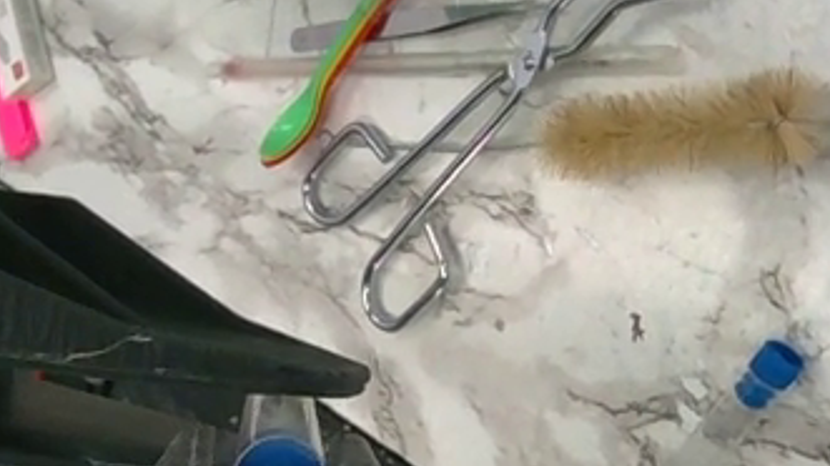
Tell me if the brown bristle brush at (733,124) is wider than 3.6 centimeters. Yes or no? no
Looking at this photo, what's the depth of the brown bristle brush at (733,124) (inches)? approximately 12.4 inches
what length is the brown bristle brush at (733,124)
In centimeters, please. approximately 8.6 centimeters
